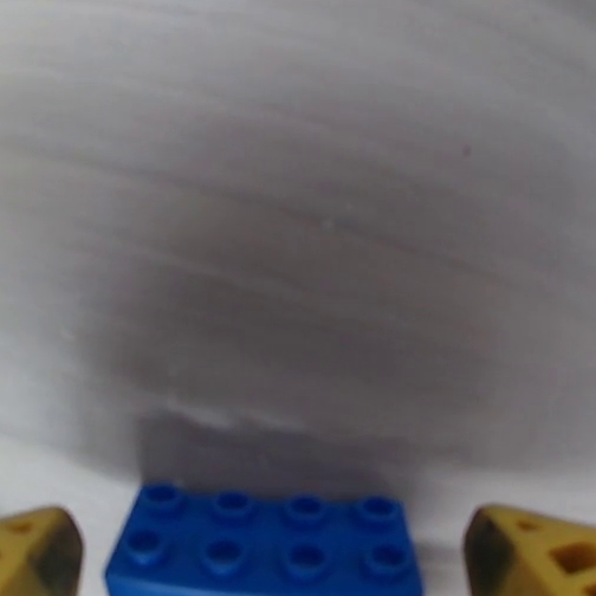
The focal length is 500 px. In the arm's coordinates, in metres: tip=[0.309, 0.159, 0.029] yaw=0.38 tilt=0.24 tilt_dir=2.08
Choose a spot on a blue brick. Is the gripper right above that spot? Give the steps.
Blue brick: pixel (265, 565)
Spot straight below the gripper: (290, 540)
Gap right in the image ≈ -0.005 m
Gap up in the image ≈ -0.004 m
Image right, in the arm's axes = (cos(yaw), sin(yaw)) = (cos(0.38), sin(0.38)) = (0.929, 0.371)
Image up, in the arm's axes = (-sin(yaw), cos(yaw)) = (-0.371, 0.929)
Move = gap right · image right + gap up · image up = -0.005 · (0.929, 0.371) + (-0.004) · (-0.371, 0.929) = (-0.003, -0.006) m
Target = tip + move = (0.309, 0.159) + (-0.003, -0.006) = (0.306, 0.153) m
Length of the move = √((-0.003)² + (-0.006)²) = 0.007 m
Lined up (within 0.02 m)? 0.007 < 0.02, so yes
